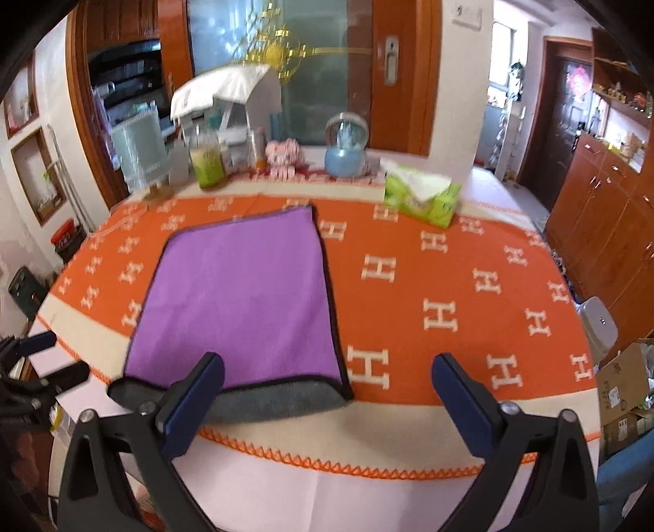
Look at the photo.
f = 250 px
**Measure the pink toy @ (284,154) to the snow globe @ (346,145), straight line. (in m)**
0.147

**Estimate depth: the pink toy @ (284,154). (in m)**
0.533

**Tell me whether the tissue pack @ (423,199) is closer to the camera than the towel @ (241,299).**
Nope

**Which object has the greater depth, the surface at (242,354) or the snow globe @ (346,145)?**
snow globe @ (346,145)

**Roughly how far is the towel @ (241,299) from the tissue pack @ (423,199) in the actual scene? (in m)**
0.318

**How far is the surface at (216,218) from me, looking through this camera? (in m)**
0.456

